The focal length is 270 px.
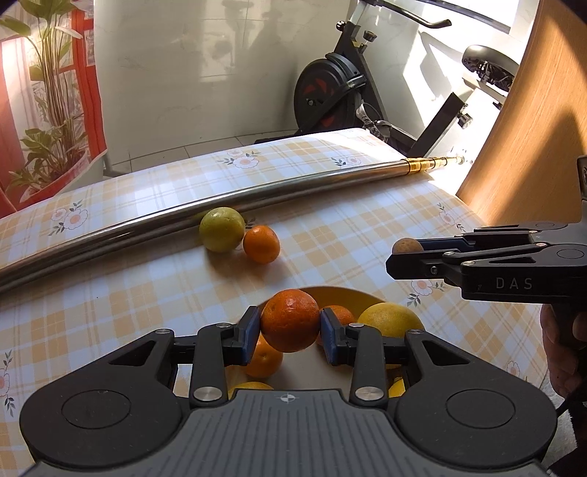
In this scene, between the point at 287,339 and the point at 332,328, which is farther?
the point at 287,339

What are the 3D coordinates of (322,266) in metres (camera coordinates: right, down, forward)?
(0.036, 0.019, 0.287)

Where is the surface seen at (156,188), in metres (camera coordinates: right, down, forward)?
(-0.179, -0.081, 0.336)

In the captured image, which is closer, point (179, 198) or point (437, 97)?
point (179, 198)

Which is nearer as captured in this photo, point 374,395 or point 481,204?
point 374,395

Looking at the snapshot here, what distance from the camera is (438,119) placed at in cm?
71.2

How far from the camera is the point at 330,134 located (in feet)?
1.727

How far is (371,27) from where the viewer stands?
0.997 meters

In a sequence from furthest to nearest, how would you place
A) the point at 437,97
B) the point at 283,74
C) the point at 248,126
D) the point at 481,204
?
the point at 248,126
the point at 283,74
the point at 437,97
the point at 481,204

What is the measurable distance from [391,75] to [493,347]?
125.8 cm

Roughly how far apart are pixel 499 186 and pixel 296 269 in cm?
41.8

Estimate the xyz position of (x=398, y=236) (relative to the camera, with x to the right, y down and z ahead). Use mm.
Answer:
(143, -15, 336)

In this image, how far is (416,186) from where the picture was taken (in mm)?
430

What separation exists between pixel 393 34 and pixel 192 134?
3.709 feet

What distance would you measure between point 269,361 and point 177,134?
133.8cm

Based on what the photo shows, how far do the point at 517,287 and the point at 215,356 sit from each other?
13.8 centimetres

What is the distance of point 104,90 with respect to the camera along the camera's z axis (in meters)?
0.832

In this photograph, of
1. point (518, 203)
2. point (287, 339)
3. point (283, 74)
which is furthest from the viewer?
point (283, 74)

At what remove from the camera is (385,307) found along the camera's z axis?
0.204 m

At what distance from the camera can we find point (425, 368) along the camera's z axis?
0.065 metres

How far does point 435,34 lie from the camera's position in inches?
29.85

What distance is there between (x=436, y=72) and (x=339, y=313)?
1.177 metres

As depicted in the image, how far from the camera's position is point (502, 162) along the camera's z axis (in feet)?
1.198
